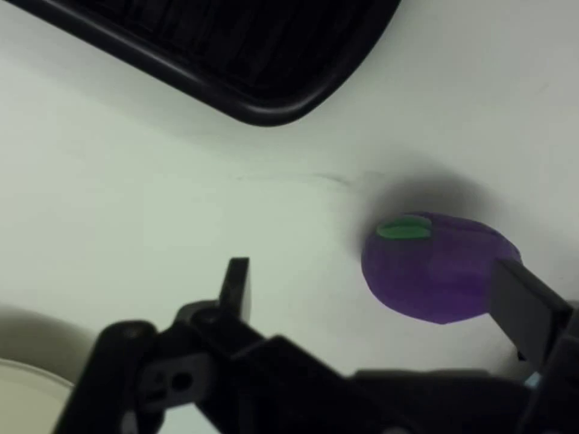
For the plate at pixel (4, 401) and the plushy at pixel (436, 278), which is farther from the camera? The plate
Estimate the distance between the camera and the surface at (225, 350). (Unit: mm) ~100 mm
what is distance between the surface at (208, 382) and the surface at (123, 372)
(Unit: mm) ~30 mm
Compute the norm of the vector from the plushy at pixel (436, 278) to the plate at pixel (4, 401). (Unit: mm) ~296 mm
How far from the camera would you say the surface at (525, 325) is? (Unit: mm) ~136 mm
